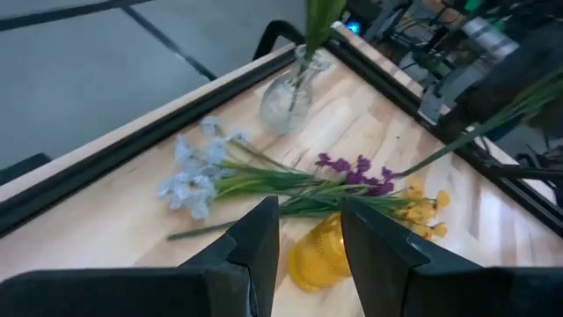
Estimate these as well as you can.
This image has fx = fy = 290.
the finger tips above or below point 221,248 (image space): above
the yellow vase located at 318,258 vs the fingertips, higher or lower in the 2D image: lower
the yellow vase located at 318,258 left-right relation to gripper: right
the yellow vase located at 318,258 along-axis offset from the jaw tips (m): 0.126
